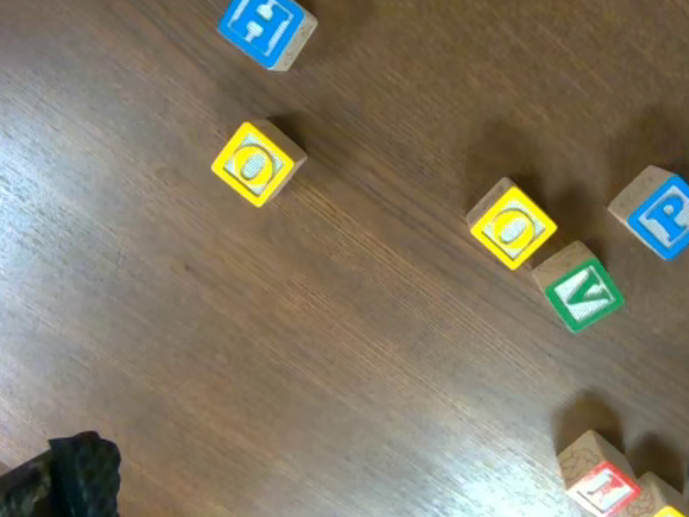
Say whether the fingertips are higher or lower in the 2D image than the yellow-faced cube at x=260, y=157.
lower

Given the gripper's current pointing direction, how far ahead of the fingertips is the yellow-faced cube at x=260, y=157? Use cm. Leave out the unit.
18.7

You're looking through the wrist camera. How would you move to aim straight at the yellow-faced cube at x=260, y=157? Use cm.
6.0 left and 0.3 up

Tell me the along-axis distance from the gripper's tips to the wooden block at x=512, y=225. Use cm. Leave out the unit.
17.3

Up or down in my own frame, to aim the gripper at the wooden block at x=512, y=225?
down

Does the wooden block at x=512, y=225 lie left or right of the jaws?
right

